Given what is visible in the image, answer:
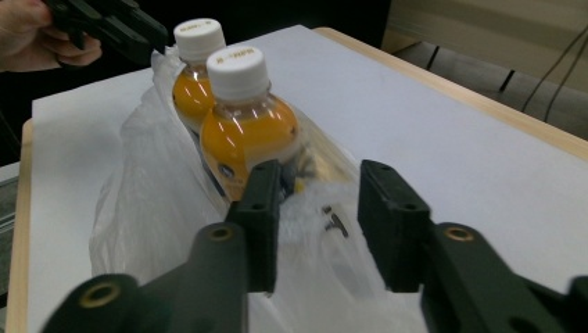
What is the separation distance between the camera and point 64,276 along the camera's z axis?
25.5 cm

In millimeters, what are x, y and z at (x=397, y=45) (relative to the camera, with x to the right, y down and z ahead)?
(705, -822, 2038)

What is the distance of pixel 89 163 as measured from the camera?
0.360 meters

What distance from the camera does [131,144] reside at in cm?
36.8

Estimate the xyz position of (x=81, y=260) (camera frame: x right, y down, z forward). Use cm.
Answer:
(-18.9, 8.4, 26.6)

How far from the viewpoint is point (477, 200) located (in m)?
0.281

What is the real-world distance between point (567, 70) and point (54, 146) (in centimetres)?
158.0

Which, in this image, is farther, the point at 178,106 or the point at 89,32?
the point at 89,32

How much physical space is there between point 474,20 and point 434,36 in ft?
0.680

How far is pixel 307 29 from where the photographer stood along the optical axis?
2.043 ft

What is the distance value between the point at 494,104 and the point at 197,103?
40.9 cm

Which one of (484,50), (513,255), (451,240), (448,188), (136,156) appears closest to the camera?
(451,240)

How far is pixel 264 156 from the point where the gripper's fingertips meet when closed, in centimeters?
5.8

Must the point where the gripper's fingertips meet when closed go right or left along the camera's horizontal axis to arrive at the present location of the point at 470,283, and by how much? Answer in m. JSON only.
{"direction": "right", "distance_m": 0.022}

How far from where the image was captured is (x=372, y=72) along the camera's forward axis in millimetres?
471

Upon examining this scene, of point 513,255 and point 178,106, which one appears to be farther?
point 513,255

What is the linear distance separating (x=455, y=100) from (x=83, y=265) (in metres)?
0.458

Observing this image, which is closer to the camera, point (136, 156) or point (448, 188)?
point (448, 188)

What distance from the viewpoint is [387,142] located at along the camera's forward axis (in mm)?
350

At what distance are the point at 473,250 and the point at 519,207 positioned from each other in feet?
0.890

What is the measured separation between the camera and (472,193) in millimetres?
287

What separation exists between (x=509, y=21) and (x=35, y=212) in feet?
5.230

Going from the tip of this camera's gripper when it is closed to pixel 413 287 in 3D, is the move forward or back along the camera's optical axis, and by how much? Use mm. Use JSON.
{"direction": "back", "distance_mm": 36}

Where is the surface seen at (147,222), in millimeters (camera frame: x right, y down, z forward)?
(-136, 53, 281)

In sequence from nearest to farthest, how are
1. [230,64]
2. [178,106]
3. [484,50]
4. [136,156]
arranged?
[230,64] < [178,106] < [136,156] < [484,50]

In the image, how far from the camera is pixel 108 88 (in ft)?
1.624

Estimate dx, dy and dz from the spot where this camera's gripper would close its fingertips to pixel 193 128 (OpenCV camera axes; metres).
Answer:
(-0.077, -0.032, 0.094)
